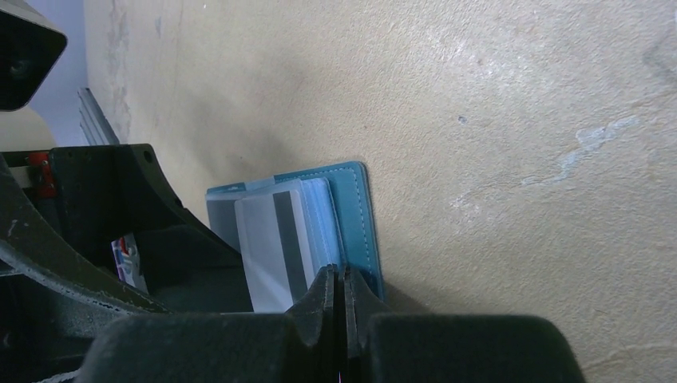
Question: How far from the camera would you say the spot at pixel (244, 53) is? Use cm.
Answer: 20.1

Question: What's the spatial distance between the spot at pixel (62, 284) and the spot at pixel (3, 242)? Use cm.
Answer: 2.0

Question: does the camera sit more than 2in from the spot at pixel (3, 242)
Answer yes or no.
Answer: yes

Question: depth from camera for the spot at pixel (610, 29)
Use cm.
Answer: 8.1

